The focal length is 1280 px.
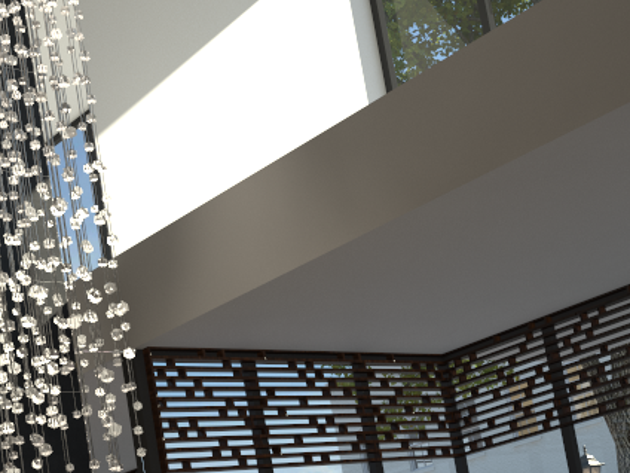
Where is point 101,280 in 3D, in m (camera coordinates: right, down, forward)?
(-1.09, 0.24, 6.67)

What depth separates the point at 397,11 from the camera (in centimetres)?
867

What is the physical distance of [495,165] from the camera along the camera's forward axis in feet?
15.9

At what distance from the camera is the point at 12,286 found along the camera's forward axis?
210 inches

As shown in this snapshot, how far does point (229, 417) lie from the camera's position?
6.75 metres

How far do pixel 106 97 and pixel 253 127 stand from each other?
0.99 m

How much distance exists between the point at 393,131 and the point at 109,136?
7.38 feet

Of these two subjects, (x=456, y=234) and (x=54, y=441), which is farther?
(x=54, y=441)

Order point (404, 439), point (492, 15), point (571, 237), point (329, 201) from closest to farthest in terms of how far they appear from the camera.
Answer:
1. point (329, 201)
2. point (571, 237)
3. point (404, 439)
4. point (492, 15)

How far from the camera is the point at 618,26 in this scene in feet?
14.7

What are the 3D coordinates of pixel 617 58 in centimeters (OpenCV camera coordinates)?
(103, -59, 446)

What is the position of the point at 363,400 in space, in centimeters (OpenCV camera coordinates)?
(28, 96, 748)

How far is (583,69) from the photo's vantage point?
15.0 ft

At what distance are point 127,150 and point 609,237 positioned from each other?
104 inches

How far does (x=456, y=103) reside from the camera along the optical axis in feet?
16.4

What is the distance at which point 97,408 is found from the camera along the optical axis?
20.9 feet

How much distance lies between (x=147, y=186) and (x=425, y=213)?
230cm

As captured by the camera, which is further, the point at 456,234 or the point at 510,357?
the point at 510,357

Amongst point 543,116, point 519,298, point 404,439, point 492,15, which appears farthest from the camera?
point 492,15

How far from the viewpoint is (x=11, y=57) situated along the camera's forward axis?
5.73m

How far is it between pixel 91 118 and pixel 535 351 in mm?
3376

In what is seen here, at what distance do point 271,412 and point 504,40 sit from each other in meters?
2.95

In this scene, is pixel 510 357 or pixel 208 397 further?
pixel 510 357
